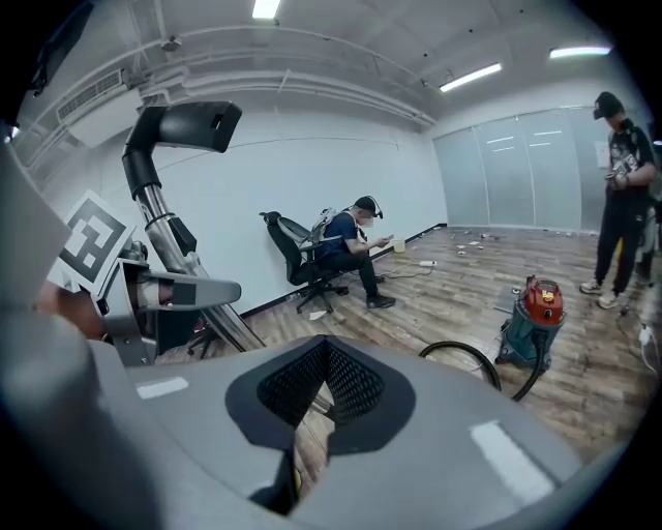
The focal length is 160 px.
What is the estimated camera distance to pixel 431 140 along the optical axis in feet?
10.400

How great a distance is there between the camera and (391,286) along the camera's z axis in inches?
70.27

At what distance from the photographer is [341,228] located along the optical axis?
4.592ft

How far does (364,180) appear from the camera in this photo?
2.492m

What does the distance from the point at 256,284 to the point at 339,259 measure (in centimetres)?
117.0

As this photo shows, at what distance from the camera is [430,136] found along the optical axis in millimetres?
3134

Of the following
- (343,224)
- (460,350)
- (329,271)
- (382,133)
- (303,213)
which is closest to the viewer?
(460,350)

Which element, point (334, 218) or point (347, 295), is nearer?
point (334, 218)

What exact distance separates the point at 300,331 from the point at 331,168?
2.244 m

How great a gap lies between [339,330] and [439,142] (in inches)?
195.29

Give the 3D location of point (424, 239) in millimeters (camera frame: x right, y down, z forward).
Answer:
(2115, -447, 3169)

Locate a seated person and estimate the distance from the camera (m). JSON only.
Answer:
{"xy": [345, 243], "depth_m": 1.434}

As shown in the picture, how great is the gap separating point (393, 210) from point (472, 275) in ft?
6.266

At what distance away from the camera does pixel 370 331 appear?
1193 millimetres

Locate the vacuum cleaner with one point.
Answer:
(536,311)

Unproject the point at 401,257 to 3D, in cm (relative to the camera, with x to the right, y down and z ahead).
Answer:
(123.7, -4.2, 254.5)

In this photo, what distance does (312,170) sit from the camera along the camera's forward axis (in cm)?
205.7

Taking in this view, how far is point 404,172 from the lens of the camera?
116.49 inches
